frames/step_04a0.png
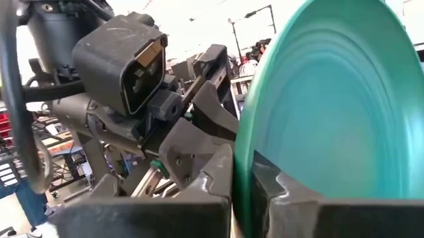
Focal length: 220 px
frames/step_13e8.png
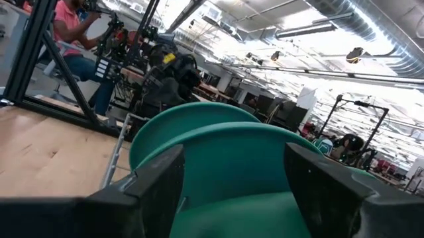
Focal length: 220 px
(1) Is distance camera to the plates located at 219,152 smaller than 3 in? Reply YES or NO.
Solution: NO
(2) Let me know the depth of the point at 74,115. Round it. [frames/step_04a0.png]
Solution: Somewhere near 7 in.
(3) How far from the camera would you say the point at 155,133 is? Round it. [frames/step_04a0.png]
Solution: Looks like 6 in.
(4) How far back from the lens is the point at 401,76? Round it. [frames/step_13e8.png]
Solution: I'd estimate 140 in.
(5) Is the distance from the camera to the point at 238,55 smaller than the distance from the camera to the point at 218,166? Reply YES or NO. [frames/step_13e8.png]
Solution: NO
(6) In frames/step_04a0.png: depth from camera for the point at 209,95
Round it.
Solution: 7 in or so.
